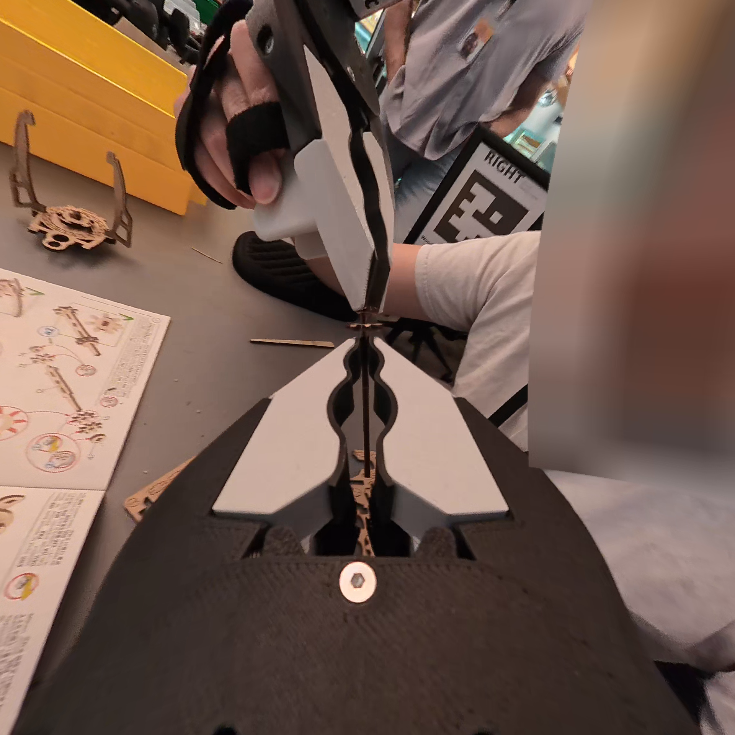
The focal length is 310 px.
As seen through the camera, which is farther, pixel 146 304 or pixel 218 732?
pixel 146 304

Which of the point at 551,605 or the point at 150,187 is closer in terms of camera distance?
the point at 551,605

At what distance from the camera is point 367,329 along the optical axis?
13.9 cm

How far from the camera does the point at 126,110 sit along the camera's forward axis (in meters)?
0.295

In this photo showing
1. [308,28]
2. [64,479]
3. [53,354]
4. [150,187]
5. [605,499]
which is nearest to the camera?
[308,28]

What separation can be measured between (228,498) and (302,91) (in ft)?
0.449

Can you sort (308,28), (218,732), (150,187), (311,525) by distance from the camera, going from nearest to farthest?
(218,732), (311,525), (308,28), (150,187)

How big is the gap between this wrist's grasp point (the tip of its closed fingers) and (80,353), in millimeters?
203

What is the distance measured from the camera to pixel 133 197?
0.355 metres

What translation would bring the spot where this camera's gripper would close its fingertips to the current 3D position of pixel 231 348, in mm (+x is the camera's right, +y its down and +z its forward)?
(-127, -3, 137)

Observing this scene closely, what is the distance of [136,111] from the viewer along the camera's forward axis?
296 millimetres

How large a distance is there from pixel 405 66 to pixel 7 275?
4.264ft

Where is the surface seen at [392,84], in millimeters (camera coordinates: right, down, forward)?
(87, -994, 1084)

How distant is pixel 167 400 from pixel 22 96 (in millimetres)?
315

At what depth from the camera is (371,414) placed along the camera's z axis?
1.121 feet

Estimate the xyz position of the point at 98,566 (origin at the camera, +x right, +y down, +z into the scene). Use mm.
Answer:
(-132, 98, 151)

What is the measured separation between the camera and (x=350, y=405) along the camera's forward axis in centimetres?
10.9

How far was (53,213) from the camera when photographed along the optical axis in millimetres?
258

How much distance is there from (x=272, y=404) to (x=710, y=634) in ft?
1.051

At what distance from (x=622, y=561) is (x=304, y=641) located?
11.81 inches

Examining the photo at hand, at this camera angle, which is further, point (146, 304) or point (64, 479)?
point (146, 304)

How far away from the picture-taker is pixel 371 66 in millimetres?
1398

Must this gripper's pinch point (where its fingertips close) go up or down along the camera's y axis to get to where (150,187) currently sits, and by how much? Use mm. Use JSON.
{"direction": "up", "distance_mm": 191}

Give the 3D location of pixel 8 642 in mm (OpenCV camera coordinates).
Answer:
(-134, 103, 115)

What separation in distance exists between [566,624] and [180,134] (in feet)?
0.767

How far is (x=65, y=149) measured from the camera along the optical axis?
310 mm

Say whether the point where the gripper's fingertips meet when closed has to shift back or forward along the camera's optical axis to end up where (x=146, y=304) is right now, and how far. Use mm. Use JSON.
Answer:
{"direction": "forward", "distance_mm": 116}
